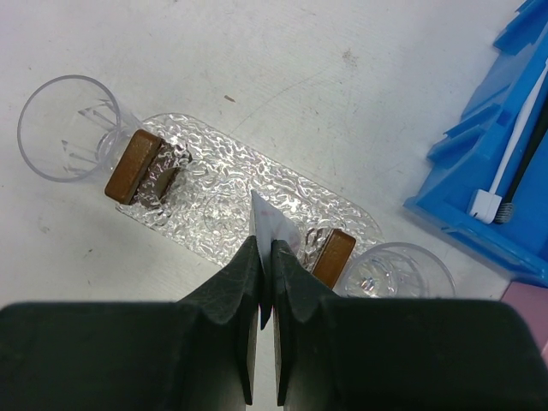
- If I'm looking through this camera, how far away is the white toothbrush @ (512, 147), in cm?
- about 31.6 cm
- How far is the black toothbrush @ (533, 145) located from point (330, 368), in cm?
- about 38.4 cm
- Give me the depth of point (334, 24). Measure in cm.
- about 34.6 cm
